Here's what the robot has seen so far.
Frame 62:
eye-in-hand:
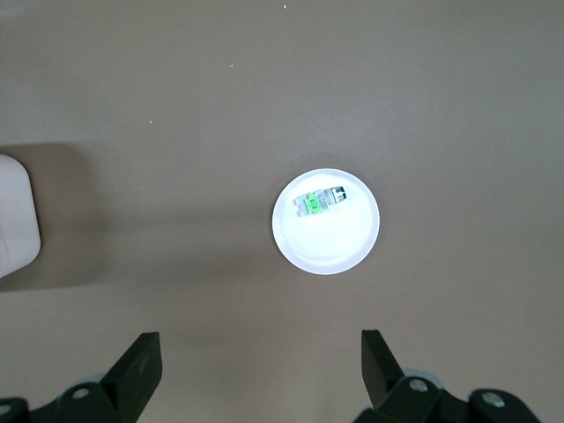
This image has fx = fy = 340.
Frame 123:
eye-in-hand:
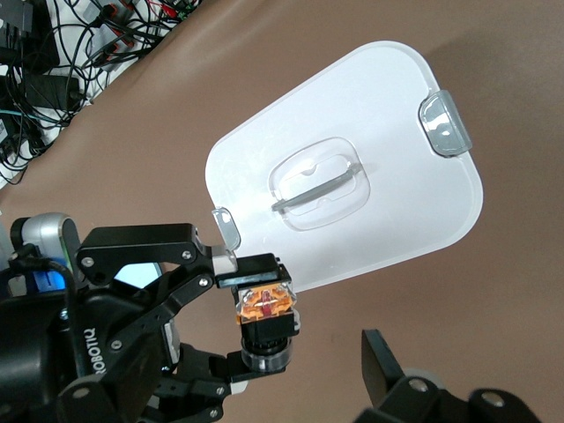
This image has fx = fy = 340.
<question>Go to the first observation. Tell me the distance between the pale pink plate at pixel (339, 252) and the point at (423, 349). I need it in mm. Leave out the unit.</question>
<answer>249</answer>
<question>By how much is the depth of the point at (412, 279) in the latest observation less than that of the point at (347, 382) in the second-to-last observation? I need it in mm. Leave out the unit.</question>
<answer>109</answer>
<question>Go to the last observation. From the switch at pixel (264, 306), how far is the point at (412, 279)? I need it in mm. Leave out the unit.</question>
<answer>356</answer>
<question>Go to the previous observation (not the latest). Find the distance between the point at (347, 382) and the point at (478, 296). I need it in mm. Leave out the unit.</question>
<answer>293</answer>
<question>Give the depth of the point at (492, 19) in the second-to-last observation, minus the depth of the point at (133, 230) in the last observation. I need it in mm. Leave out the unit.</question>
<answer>318</answer>
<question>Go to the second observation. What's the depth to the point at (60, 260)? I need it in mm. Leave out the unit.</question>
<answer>261</answer>
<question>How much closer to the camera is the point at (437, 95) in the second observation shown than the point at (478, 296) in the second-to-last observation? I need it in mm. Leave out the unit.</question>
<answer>282</answer>
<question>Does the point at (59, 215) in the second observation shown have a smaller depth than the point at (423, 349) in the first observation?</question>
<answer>Yes</answer>
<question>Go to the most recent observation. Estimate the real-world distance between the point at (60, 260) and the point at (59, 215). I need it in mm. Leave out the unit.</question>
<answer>35</answer>
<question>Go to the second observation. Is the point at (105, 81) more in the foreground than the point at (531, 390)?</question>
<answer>No</answer>
